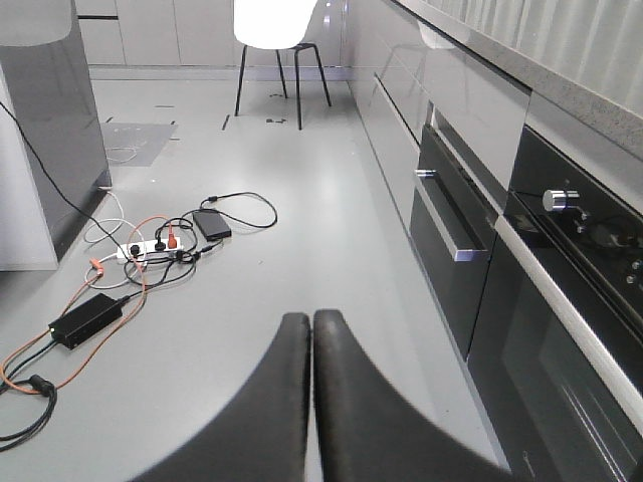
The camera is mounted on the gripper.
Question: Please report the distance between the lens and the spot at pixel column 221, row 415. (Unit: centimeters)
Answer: roughly 7.4cm

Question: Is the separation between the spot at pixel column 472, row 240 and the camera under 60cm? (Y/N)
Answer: N

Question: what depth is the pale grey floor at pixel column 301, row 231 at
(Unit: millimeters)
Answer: roughly 1932mm

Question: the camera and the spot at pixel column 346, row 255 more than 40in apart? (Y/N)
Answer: Y

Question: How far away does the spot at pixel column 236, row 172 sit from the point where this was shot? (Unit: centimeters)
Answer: roughly 239.4cm

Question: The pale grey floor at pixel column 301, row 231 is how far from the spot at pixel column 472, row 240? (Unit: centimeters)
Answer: roughly 90.3cm

